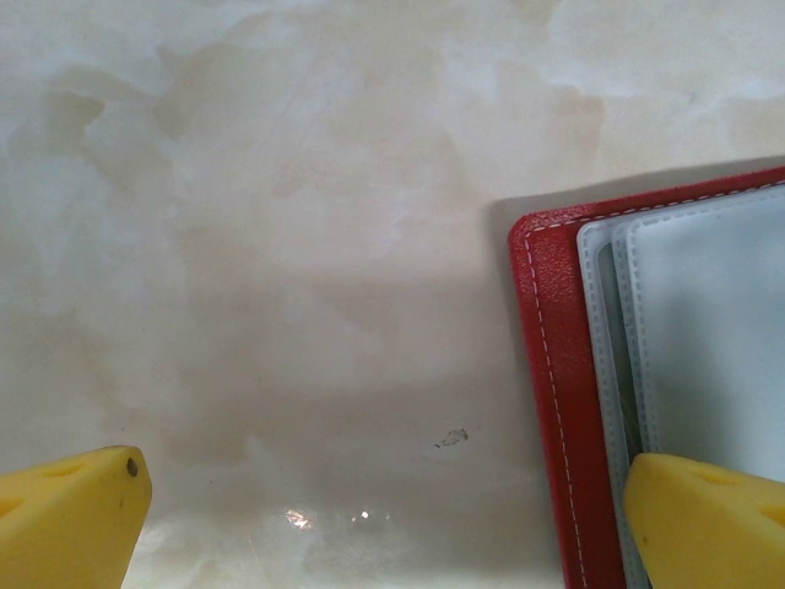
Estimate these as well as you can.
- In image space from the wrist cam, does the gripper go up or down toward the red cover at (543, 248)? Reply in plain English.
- Up, as the camera sees it.
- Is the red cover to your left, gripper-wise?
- Nope
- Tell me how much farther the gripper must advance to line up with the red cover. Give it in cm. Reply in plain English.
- Something like 2.3 centimeters.
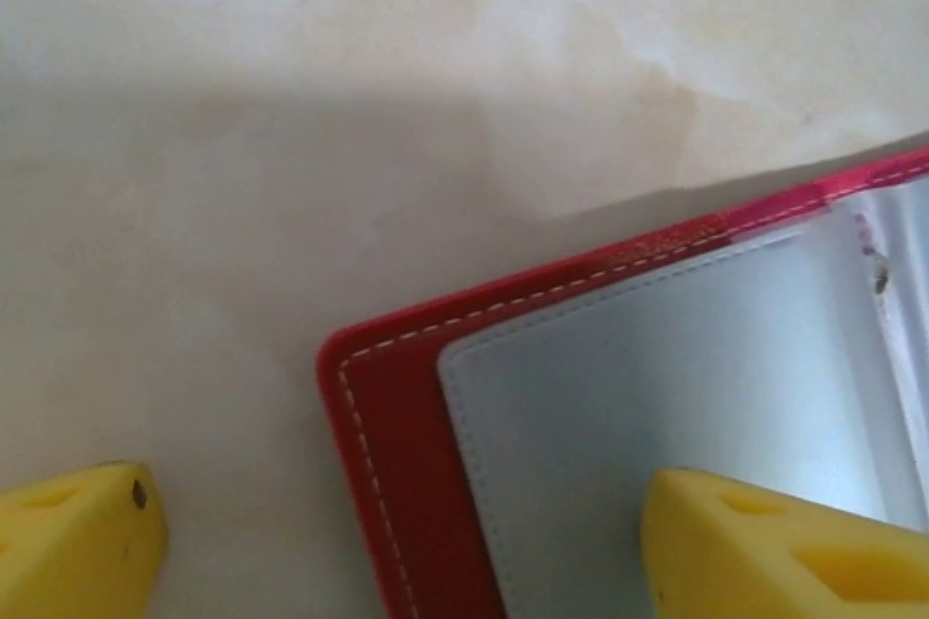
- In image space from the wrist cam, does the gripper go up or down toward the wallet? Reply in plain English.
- Up, as the camera sees it.
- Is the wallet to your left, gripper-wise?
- Nope
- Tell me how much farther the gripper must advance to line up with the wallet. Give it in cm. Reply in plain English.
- Something like 1.7 centimeters.
